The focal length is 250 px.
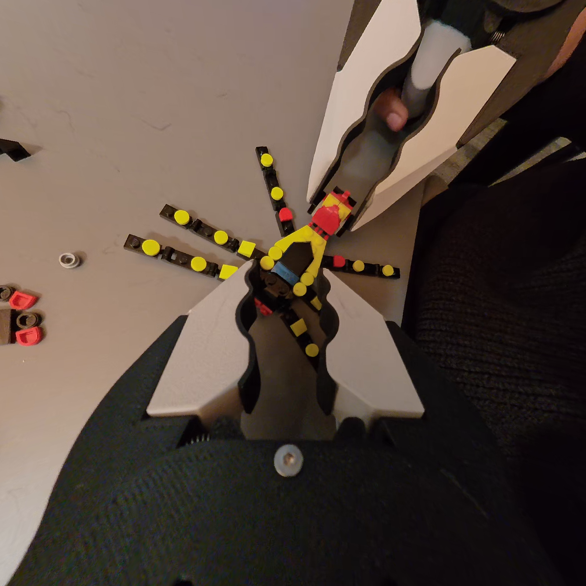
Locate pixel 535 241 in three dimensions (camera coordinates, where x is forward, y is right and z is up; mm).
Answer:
(161, 159, 34)

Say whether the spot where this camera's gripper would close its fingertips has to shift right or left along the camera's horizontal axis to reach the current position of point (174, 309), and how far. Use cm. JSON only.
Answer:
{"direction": "left", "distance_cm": 6.6}

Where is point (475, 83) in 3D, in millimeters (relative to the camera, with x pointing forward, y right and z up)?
(117, 86, 100)

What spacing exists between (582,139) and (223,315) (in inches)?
13.42

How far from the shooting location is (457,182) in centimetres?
38.2

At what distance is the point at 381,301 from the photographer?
0.18 meters

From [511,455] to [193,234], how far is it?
0.680 ft

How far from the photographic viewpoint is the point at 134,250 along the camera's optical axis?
0.430 feet

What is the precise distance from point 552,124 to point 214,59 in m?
0.30

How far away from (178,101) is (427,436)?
0.724ft

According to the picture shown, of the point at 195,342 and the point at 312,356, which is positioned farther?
the point at 312,356

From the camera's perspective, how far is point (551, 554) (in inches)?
4.45

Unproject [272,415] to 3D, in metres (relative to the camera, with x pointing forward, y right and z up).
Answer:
(0.143, -0.012, -0.071)

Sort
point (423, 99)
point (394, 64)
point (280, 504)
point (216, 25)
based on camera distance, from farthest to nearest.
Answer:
point (216, 25) > point (423, 99) > point (394, 64) > point (280, 504)

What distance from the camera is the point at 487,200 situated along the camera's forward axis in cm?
19.9

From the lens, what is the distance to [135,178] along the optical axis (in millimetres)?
145

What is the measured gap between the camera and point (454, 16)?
4.79 inches

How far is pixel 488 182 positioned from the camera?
0.35m

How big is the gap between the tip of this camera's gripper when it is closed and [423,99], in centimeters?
13.8

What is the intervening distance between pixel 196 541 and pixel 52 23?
263mm

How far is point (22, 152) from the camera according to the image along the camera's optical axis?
12.7 centimetres

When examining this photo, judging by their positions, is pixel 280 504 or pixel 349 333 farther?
pixel 349 333

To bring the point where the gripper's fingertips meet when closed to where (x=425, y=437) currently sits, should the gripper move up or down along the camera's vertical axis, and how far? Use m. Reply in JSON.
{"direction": "down", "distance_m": 0.049}

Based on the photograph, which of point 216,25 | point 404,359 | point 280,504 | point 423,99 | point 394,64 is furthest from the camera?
point 216,25

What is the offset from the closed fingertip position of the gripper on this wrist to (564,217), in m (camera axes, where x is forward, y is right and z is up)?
(0.010, 0.180, 0.036)

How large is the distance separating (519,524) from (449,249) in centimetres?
17.1

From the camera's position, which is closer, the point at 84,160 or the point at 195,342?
the point at 195,342
